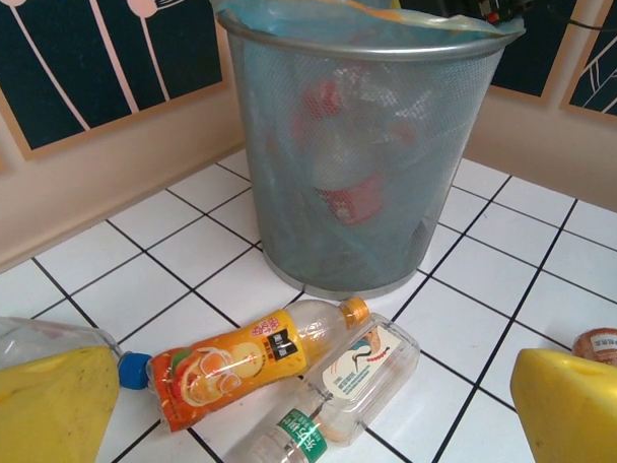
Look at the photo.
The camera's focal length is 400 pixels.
Give the distance from the end effector fingertips to the bottle seen at (196,379). Report lengths in m. -> 0.261 m
Tell me the sideways distance I'd have to cover to line up with the green-banded label seen at (300,427). Report lengths in m. -> left: 0.008 m
The green-banded label seen at (300,427): how far in front of the fingers, along the direction the hand points? Report lengths in m. -> 0.132 m
Camera frame question: should the TCP go up or down to point at the green-banded label seen at (300,427)? -> down
